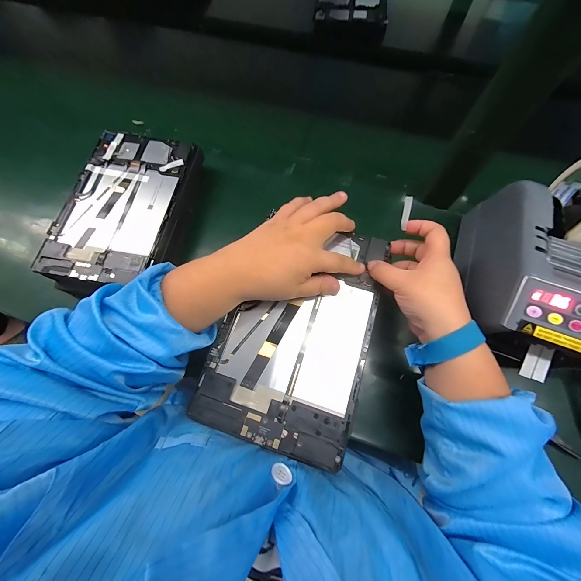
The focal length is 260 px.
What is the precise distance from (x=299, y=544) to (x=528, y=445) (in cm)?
18.1

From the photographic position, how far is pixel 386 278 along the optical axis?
262 millimetres

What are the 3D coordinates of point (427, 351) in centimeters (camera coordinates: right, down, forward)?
(12.5, 5.6, 24.0)

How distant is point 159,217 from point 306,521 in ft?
1.205

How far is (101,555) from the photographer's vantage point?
0.452ft

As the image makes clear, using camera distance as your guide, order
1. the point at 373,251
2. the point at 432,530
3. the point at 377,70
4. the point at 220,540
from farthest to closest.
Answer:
the point at 377,70, the point at 373,251, the point at 432,530, the point at 220,540

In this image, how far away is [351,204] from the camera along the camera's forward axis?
0.419m

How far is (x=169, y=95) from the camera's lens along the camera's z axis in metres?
1.008

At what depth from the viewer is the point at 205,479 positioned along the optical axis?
190mm

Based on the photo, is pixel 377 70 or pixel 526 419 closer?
pixel 526 419

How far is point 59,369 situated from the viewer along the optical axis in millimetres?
210

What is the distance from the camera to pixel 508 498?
200 mm

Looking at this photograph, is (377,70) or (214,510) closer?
(214,510)

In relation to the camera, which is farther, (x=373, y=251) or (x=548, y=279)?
(x=373, y=251)

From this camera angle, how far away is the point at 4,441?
16.1cm

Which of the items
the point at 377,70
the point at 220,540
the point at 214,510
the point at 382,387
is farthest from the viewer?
the point at 377,70

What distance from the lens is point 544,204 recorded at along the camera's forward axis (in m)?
0.257

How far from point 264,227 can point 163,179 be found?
0.728 feet

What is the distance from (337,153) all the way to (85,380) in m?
0.465

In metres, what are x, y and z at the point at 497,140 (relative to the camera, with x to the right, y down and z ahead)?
(0.232, -0.168, 0.294)

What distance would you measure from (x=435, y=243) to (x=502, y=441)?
0.173m

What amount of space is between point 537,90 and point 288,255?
27.9cm

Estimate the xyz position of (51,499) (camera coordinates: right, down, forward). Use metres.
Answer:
(-0.134, 0.118, 0.148)
